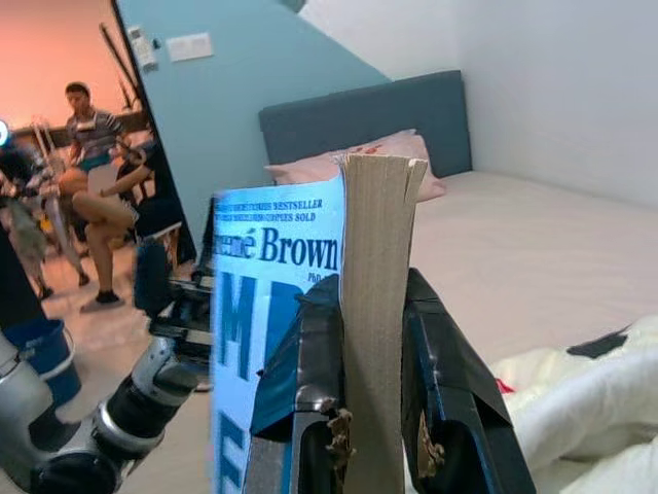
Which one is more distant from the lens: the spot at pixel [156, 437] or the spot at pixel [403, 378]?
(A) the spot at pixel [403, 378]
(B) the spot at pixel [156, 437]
(B)
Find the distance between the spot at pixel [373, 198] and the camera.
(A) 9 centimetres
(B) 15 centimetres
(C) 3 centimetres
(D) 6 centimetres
(A)
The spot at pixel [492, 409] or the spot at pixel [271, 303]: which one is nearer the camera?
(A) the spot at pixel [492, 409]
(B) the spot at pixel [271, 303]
(A)
